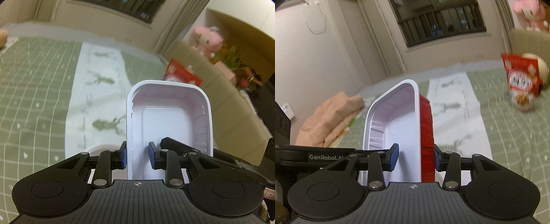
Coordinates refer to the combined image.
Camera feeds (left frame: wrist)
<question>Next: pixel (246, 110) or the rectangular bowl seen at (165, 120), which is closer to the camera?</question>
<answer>the rectangular bowl seen at (165, 120)</answer>
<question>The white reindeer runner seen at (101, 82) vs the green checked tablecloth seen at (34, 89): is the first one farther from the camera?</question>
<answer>yep</answer>
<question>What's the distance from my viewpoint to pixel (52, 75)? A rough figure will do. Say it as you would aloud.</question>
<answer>forty-seven centimetres</answer>
